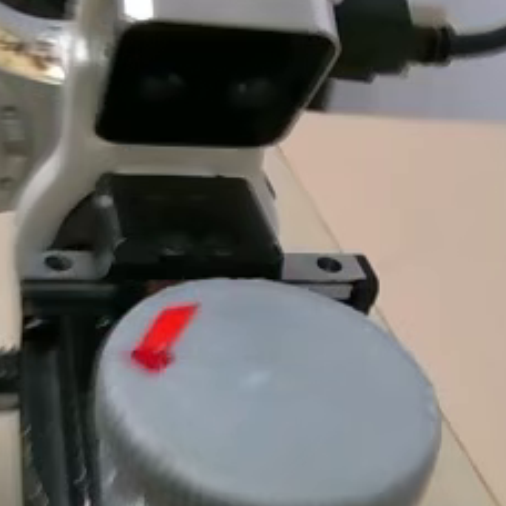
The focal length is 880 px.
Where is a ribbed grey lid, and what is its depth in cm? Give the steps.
Location: (282, 438)
Edge pixels: (96, 399), (438, 439)
Apparent size = sqrt((438 - 96)^2 + (439 - 399)^2) = 344 px
Real size: about 4.4 cm
Depth = focal length * real size / apparent size = 880 * 4.4 / 344 = 11.3 cm
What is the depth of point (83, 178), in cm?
18.8
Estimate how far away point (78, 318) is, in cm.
16.7
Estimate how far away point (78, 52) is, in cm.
16.8
